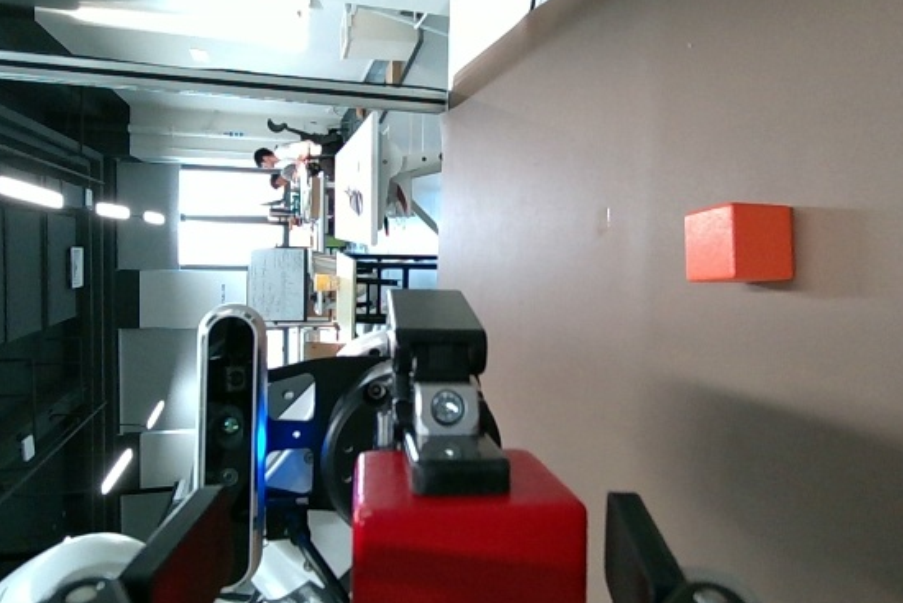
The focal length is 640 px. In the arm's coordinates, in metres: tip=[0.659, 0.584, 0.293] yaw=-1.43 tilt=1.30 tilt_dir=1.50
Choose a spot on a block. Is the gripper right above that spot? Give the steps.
Block: at (470, 567)
Spot straight below the gripper: (423, 506)
Gap right in the image ≈ 0.013 m
Gap up in the image ≈ -0.012 m
Image right, in the arm's axes = (cos(yaw), sin(yaw)) = (cos(-1.43), sin(-1.43)) = (0.140, -0.990)
Image up, in the arm's axes = (-sin(yaw), cos(yaw)) = (0.990, 0.140)
Move = gap right × image right + gap up × image up = 0.013 × (0.140, -0.990) + (-0.012) × (0.990, 0.140) = (-0.010, -0.015) m
Target = tip + move = (0.659, 0.584) + (-0.010, -0.015) = (0.649, 0.569) m
Distance to move = √((-0.010)² + (-0.015)²) = 0.018 m
Lined up (within 0.02 m)? 0.018 < 0.02, so yes
